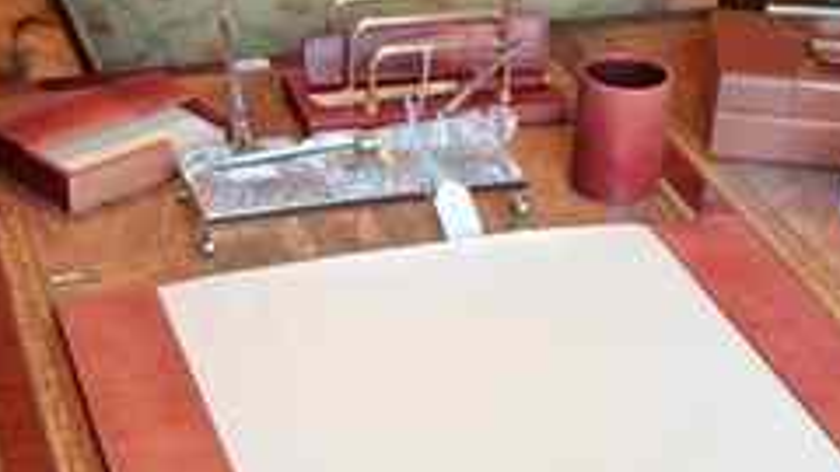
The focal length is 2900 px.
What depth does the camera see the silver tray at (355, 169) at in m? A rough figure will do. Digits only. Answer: 2.3
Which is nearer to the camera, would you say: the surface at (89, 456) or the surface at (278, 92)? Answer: surface at (89, 456)
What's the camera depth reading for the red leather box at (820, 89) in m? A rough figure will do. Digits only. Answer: 2.3
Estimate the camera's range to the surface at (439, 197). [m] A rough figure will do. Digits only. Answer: 2.3
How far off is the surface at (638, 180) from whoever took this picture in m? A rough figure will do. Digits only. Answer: 2.3
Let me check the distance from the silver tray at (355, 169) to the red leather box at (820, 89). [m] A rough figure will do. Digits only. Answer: 0.4
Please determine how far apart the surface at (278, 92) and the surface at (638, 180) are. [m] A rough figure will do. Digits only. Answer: 0.3
